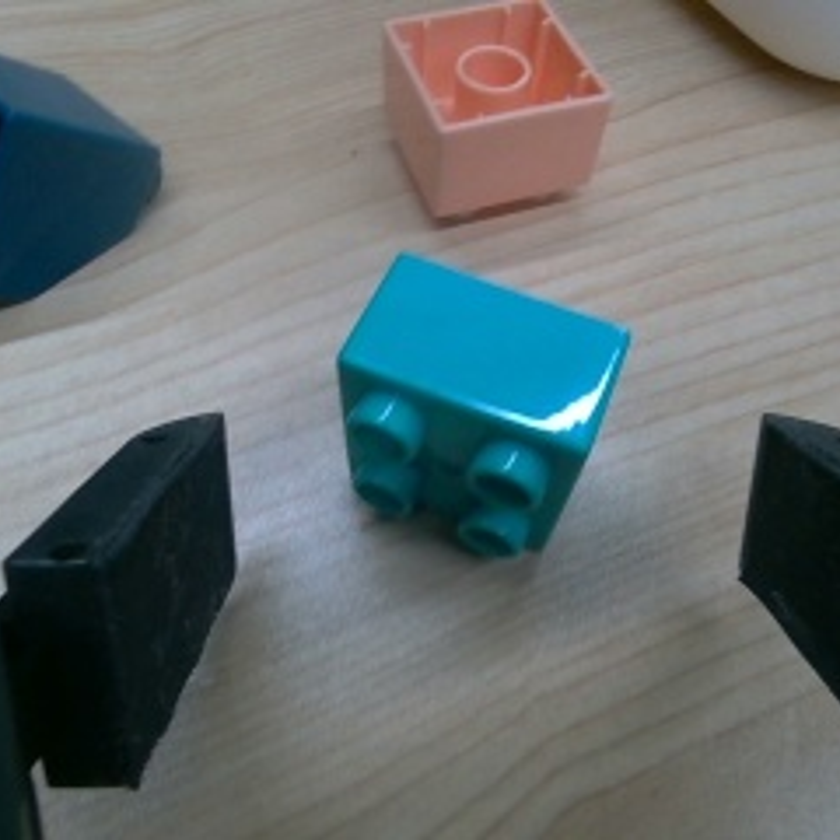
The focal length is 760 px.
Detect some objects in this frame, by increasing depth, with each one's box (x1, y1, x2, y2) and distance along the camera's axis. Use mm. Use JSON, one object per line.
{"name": "teal toy block", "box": [336, 256, 630, 556], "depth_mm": 88}
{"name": "pink toy block", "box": [385, 0, 612, 217], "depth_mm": 133}

